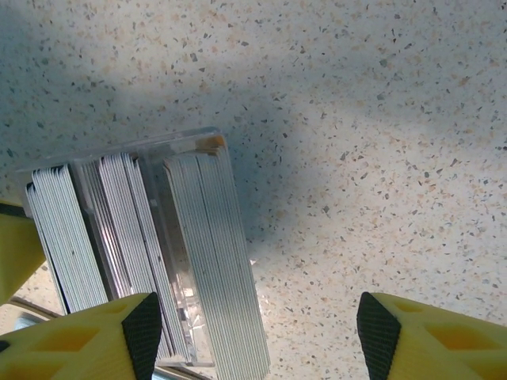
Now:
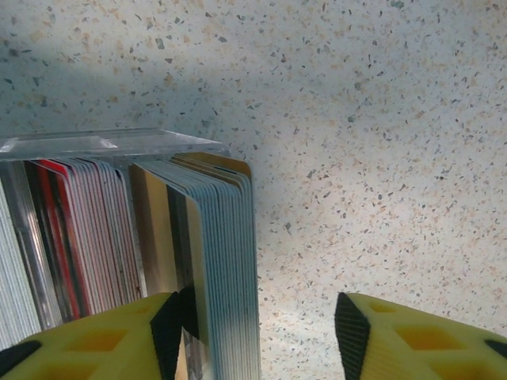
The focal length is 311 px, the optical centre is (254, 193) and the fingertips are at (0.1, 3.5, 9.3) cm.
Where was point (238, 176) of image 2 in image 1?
[217, 148]
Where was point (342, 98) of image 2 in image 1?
[368, 77]
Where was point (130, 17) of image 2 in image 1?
[169, 40]
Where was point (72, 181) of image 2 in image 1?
[103, 169]
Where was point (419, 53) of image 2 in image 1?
[453, 16]
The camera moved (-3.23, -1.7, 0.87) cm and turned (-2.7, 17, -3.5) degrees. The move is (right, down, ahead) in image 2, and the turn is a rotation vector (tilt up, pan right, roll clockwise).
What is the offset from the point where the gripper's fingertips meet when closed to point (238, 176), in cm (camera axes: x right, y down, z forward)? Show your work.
In image 1: (217, 148)
Lens distortion: small
With the camera's turn undone = (217, 148) rotated by (2.7, -17, 3.5) degrees = (120, 123)
Parallax in x = 120 − 238 = -118 px
Pixels from centre = 120 − 254 = -134 px
Depth = (focal length × move right − pixels from centre × move ahead) / parallax = (311 × (-3.23) − (-134) × 0.87) / (-118) = (-1004.53 − (-116.58)) / (-118) = -887.95 / (-118) = 7.5 cm
Right of the camera = (x − centre x) × depth / focal length = (238 − 254) × 7.5 / 311 = -0.4 cm
Down from the camera = (y − centre y) × depth / focal length = (176 − 193) × 7.5 / 311 = -0.4 cm
From the fingertips = (right, down, depth) − fingertips = (-0.4, -0.4, 7.5) − (0.1, 3.5, 9.3) = (-0.5, -3.9, -1.8) cm
Would closing now pinch that exact spot? no
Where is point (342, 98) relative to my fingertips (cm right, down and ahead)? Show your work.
In image 1: (368, 77)
Lens distortion: small
With the camera's turn undone = (368, 77) rotated by (2.7, -17, 3.5) degrees = (279, 72)
Parallax in x = 279 − 342 = -63 px
Pixels from centre = 279 − 254 = 25 px
Depth = (focal length × move right − pixels from centre × move ahead) / parallax = (311 × (-3.23) − 25 × 0.87) / (-63) = (-1004.53 − 21.75) / (-63) = -1026.28 / (-63) = 16.3 cm
Right of the camera = (x − centre x) × depth / focal length = (342 − 254) × 16.3 / 311 = 4.6 cm
Down from the camera = (y − centre y) × depth / focal length = (98 − 193) × 16.3 / 311 = -5.0 cm
From the fingertips = (right, down, depth) − fingertips = (4.6, -5.0, 16.3) − (0.1, 3.5, 9.3) = (4.5, -8.5, 7.0) cm
Would closing now pinch that exact spot? no
